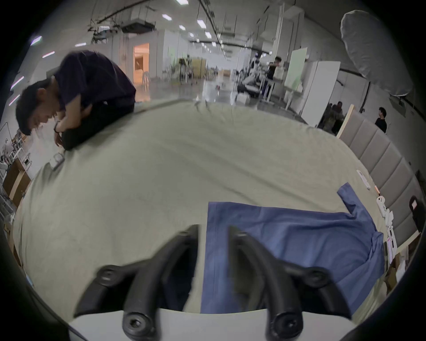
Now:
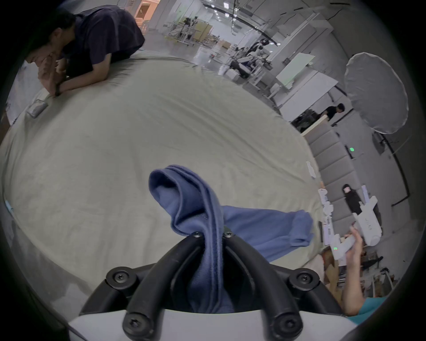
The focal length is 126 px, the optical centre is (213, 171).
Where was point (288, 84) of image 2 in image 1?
[298, 87]
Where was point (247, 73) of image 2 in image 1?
[256, 92]
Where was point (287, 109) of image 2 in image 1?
[308, 113]
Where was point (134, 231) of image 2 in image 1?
out of view
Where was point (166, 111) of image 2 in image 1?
[167, 181]
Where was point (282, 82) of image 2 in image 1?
[291, 87]
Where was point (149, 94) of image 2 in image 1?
[144, 158]
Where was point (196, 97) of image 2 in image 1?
[208, 143]
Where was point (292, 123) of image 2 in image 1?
[320, 127]
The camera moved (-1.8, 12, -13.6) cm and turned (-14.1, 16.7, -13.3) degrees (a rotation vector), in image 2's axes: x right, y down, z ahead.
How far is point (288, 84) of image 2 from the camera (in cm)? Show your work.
Same point in image 1: (298, 87)
Lens distortion: too large to triangulate
Estimated depth ~ 261.6 cm
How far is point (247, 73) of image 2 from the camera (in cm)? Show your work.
Same point in image 1: (256, 92)
Lens distortion: too large to triangulate
Estimated depth ~ 294.5 cm
